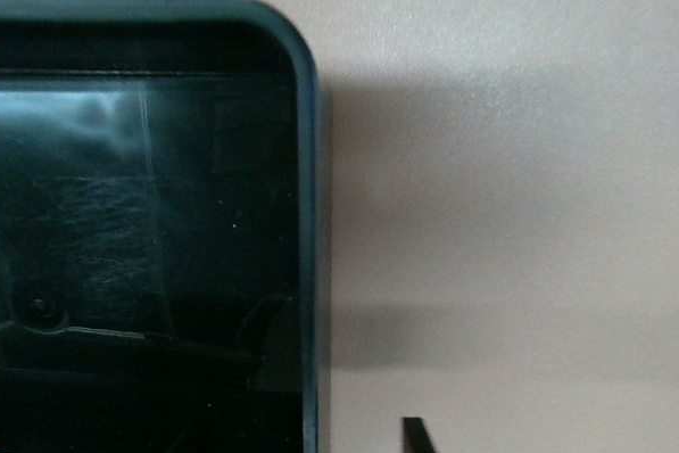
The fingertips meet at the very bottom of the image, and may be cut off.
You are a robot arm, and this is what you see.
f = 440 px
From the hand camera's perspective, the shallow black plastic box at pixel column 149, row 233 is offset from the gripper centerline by 0.07m up.
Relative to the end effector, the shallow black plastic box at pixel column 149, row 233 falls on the left.
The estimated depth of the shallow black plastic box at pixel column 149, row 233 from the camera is 0.21m.
